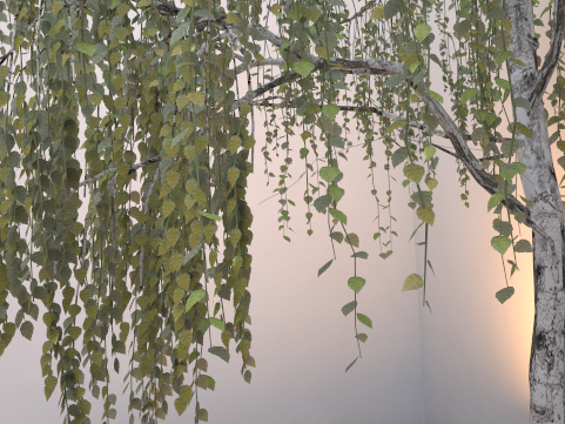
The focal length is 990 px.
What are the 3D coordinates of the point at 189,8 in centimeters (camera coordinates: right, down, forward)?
(-14, -31, 165)

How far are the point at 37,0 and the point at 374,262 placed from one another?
256cm

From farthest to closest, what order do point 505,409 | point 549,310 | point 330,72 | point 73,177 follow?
point 505,409
point 549,310
point 330,72
point 73,177

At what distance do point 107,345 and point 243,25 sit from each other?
3083 mm

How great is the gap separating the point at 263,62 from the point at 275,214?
7.99ft

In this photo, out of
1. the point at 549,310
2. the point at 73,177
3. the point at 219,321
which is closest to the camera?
the point at 219,321

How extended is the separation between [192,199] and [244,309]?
0.56 ft

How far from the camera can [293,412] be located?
177 inches

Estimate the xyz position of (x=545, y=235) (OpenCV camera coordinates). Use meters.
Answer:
(0.53, 0.05, 2.01)

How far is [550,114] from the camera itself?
3227mm

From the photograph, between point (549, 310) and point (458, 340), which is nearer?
point (549, 310)

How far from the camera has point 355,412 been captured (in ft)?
14.9

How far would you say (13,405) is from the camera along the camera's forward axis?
427cm

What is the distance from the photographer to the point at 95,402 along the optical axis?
433 centimetres

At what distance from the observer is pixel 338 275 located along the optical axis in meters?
4.54

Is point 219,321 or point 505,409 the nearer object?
point 219,321

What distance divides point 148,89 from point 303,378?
2745mm

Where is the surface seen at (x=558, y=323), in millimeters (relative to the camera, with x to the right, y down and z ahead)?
(607, 255, 2166)

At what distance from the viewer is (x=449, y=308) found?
4239 mm

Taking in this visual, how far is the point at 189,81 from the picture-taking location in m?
1.44

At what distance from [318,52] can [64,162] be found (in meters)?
0.48

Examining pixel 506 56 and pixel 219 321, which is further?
pixel 506 56

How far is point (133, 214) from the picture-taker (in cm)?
181
